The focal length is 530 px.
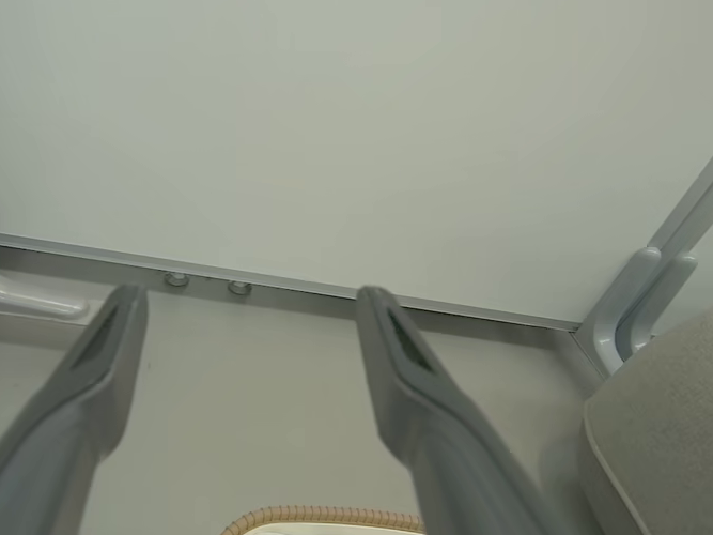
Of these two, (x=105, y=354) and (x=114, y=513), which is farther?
(x=114, y=513)

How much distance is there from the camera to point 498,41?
0.630 metres

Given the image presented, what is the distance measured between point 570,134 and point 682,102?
13.8cm

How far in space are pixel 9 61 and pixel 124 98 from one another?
0.436 feet

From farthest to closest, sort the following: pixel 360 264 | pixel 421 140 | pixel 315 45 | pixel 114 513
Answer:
pixel 360 264 > pixel 421 140 > pixel 315 45 > pixel 114 513

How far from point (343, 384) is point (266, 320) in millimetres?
157

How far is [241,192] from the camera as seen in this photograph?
0.670 meters

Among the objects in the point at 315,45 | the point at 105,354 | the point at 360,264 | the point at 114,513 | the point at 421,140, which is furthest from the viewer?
the point at 360,264

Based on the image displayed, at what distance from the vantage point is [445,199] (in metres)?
0.744

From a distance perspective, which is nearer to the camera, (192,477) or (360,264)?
(192,477)

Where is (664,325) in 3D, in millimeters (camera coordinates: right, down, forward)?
(493, 95, 962)

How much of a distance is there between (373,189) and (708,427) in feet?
1.387

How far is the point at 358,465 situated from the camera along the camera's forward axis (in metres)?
0.651

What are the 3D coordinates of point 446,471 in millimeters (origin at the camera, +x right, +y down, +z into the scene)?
(12, 27, 73)

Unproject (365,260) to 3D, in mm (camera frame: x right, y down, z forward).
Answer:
(11, -11, 779)

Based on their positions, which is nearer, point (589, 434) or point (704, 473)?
point (704, 473)

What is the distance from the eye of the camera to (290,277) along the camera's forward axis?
772 mm

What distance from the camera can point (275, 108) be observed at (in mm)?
616

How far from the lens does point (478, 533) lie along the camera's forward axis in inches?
2.58

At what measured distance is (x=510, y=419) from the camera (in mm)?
810

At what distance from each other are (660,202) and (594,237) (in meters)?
0.092

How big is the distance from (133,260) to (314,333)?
11.88 inches

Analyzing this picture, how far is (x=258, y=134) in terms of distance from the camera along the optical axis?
62.8cm
